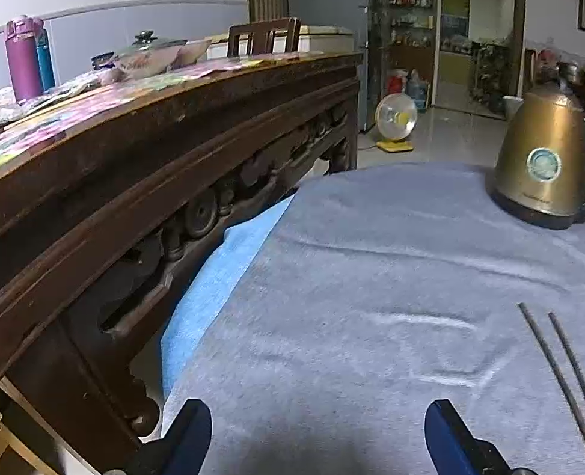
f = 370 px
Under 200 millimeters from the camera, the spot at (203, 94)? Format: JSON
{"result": false}
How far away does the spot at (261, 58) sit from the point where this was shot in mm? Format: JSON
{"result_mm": 643}
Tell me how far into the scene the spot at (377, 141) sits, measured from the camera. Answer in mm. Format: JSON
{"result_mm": 2750}
